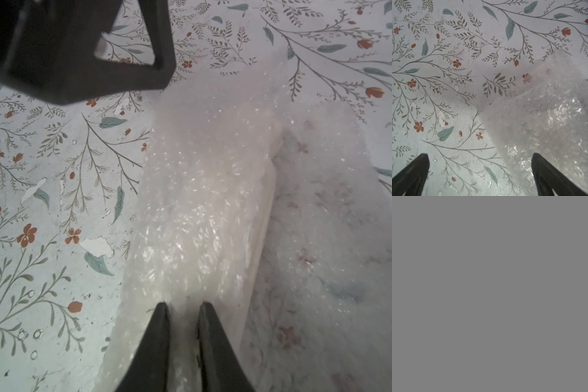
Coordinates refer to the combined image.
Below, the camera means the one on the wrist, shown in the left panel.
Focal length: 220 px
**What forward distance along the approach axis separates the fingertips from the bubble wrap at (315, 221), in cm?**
7.9 centimetres

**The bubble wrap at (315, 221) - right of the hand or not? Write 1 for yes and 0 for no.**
1

